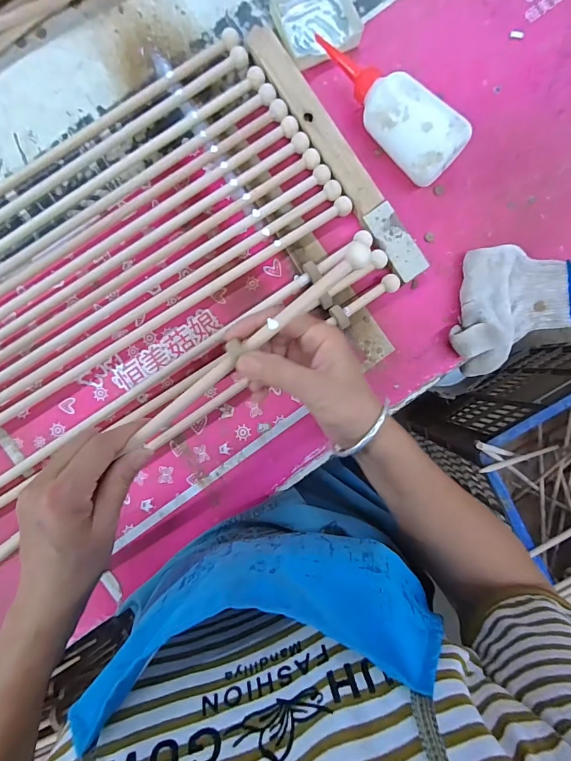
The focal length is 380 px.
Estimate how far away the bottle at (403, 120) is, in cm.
37.0
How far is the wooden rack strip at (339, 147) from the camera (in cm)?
38.9
